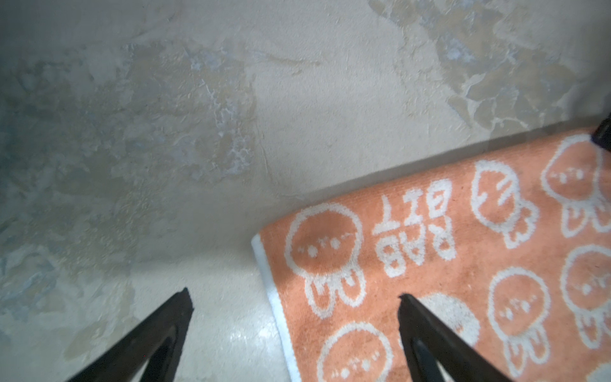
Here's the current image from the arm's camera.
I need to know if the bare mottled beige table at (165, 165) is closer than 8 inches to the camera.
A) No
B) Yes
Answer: B) Yes
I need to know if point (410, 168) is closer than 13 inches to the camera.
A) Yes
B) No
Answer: A) Yes
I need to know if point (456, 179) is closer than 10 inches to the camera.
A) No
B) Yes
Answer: B) Yes
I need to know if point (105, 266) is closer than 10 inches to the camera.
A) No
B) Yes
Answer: B) Yes
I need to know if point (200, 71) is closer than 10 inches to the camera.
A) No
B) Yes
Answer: B) Yes
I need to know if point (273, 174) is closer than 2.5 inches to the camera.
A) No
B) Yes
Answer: A) No
